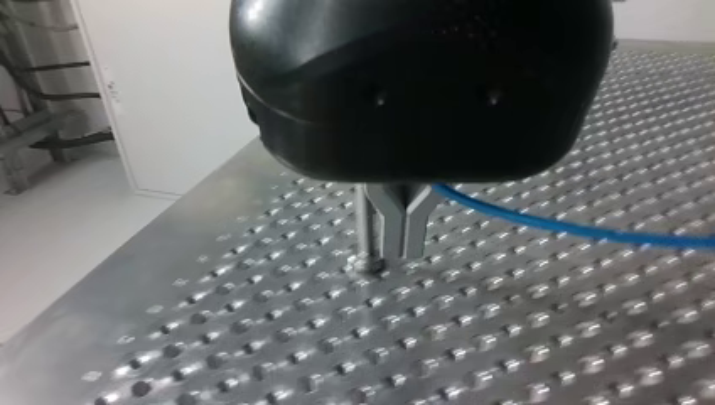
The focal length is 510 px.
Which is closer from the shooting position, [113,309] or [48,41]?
[113,309]

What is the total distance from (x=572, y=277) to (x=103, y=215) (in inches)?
64.72

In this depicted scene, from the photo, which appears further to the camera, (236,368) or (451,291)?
(451,291)

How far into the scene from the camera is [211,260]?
0.266m

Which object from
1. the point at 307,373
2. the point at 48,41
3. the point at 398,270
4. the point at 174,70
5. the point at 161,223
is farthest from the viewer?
the point at 48,41

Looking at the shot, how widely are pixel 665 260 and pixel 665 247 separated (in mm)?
10

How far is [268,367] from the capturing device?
204mm

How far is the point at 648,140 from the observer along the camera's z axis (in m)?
0.377

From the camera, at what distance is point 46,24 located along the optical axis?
5.499ft

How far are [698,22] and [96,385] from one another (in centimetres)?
109.0

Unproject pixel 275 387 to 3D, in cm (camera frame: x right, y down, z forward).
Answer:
(-3.3, 6.4, 19.5)

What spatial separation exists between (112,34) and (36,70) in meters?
0.542

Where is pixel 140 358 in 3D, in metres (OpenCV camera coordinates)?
(-0.091, 0.057, 0.210)

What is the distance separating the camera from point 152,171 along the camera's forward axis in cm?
163.1

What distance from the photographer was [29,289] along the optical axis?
1.337 m

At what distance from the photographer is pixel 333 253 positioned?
268 millimetres

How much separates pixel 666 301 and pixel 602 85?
1.027 feet

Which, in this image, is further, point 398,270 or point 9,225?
point 9,225

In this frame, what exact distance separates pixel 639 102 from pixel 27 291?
4.743 feet

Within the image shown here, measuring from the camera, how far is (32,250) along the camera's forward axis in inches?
58.12

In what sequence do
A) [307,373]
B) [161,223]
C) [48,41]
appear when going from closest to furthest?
[307,373], [161,223], [48,41]

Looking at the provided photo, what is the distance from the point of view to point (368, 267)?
10.00 inches

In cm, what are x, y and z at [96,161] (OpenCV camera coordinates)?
(-99.9, -21.5, 193.1)
